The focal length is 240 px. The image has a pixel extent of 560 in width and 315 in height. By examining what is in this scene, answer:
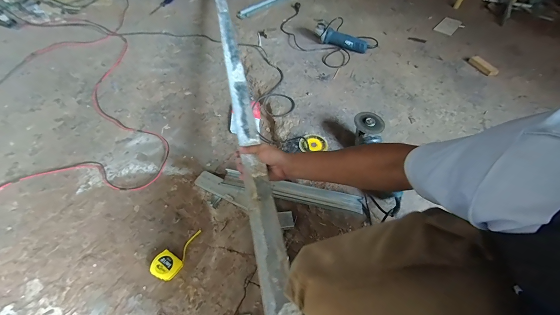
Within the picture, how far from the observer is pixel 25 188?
0.702 metres

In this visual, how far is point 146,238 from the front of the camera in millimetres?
655

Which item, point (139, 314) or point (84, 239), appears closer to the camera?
point (139, 314)

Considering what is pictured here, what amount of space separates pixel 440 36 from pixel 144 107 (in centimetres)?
154.3

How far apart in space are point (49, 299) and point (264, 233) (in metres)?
0.570

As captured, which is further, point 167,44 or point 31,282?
point 167,44

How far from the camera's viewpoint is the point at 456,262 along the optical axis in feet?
0.754

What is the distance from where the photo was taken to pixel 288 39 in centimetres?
120.6

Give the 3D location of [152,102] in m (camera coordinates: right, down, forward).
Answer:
(-0.494, -0.212, 0.932)

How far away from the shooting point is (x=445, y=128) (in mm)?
894

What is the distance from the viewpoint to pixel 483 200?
197 millimetres

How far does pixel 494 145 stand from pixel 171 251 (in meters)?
0.666

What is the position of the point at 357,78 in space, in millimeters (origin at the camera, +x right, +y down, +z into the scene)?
(334, -343, 1043)

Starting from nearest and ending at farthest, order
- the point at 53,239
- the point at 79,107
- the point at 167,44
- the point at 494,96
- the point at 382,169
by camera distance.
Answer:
1. the point at 382,169
2. the point at 53,239
3. the point at 79,107
4. the point at 494,96
5. the point at 167,44

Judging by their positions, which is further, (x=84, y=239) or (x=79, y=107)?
(x=79, y=107)

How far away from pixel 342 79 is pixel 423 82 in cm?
37.5

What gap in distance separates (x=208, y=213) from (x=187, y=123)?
0.363 m

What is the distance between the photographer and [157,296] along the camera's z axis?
0.581 m

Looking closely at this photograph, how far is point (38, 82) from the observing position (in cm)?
94.5

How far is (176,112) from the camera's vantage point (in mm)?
905

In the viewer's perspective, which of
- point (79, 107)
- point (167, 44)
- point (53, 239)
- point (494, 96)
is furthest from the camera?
point (167, 44)

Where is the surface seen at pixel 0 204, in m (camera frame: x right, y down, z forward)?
(-0.778, 0.130, 0.669)

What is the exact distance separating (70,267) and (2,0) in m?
1.565
